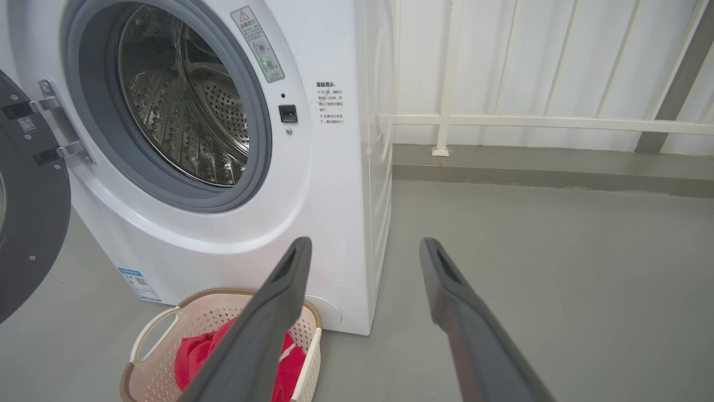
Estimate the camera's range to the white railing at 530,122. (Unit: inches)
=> 44.1 inches
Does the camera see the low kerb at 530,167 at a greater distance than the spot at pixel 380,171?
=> yep
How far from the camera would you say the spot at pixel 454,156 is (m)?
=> 1.209 meters
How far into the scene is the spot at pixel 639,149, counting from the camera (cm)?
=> 117.4 centimeters
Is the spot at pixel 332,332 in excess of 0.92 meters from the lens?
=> nope
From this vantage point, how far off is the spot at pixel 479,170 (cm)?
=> 110.9 centimeters
